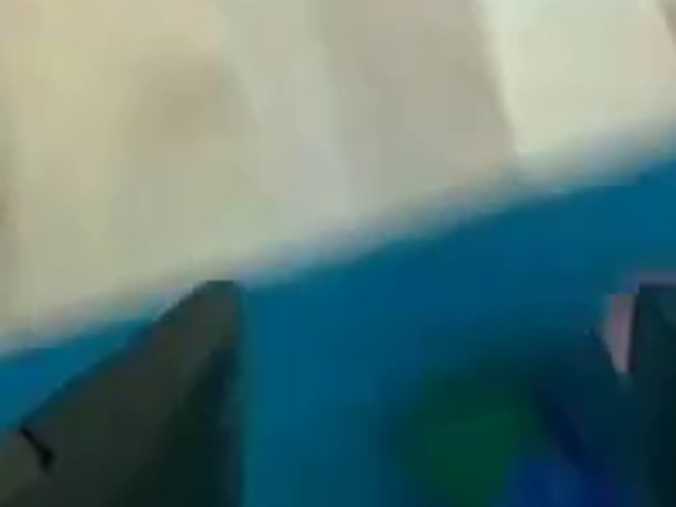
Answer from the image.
The photo places point 211,49 at a depth of 0.196m.
Point 187,400 is at a depth of 0.082m.
Comparing how far point 214,370 and point 650,147 are from the camera, the nearer is point 214,370.
Judging by eye, point 278,133 is 0.192m from the camera.
Judging by eye, point 143,248 is 0.193m from the camera.
Point 214,370 and point 278,133 sit about 0.107m from each other.
